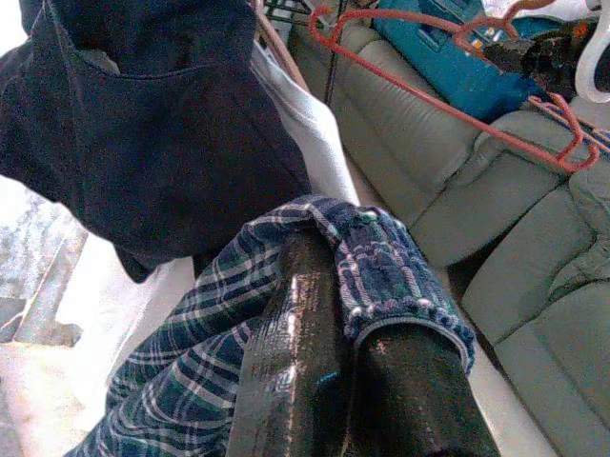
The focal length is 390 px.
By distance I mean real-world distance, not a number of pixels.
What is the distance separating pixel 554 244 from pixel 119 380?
1.00m

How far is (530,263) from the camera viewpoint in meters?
0.95

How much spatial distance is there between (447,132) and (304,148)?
896mm

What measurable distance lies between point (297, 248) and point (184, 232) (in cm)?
20.0

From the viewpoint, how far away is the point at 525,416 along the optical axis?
1.01 metres

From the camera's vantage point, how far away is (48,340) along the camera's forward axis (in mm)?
776

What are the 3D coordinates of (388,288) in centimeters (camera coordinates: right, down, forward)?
(1.3, 1.0, 6.4)

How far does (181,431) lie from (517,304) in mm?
1055

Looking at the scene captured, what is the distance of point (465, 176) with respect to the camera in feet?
3.38

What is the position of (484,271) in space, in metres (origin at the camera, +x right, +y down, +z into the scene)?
(0.478, 0.115, 1.051)

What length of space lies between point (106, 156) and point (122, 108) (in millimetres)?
39

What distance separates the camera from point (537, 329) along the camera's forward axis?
36.62 inches

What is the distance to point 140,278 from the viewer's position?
37.6 centimetres

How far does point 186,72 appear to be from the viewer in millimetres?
197

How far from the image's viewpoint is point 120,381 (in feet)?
0.48

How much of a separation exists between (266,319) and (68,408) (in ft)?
2.78

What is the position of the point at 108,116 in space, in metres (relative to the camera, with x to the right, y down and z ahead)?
(-0.107, -0.060, 0.207)

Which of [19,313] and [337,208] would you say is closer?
[337,208]

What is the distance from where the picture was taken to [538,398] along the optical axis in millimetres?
948

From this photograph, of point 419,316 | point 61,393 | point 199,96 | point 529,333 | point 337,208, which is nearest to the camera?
point 419,316

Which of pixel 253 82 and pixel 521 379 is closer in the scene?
pixel 253 82

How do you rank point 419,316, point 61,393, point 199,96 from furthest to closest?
point 61,393 → point 199,96 → point 419,316

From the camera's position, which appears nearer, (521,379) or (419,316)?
(419,316)
